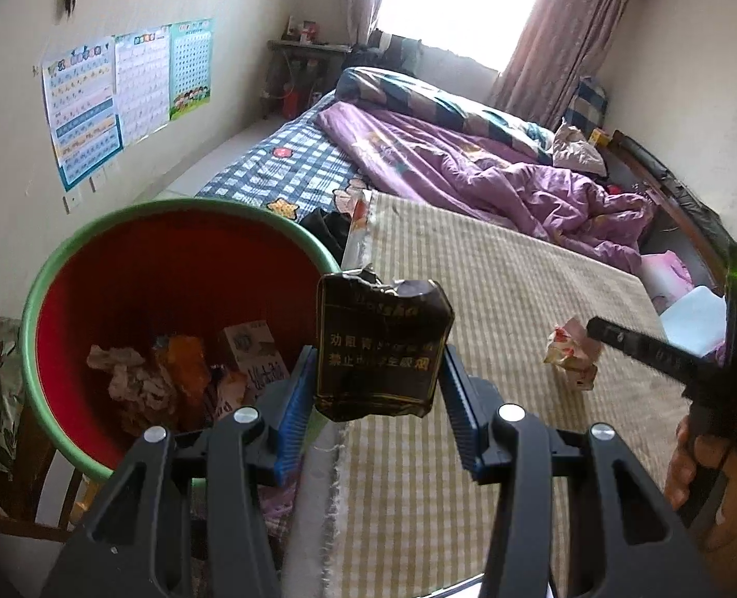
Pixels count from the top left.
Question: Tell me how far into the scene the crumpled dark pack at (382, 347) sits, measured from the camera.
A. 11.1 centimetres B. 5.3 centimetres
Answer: A. 11.1 centimetres

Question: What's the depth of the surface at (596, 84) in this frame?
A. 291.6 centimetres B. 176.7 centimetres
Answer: B. 176.7 centimetres

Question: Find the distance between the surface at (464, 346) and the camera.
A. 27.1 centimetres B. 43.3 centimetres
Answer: A. 27.1 centimetres

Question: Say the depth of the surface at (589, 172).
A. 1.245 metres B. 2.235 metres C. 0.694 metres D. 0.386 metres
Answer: A. 1.245 metres

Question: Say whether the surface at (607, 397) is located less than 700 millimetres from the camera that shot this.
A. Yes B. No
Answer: A. Yes

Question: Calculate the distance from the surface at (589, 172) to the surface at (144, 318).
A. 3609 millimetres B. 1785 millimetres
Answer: B. 1785 millimetres

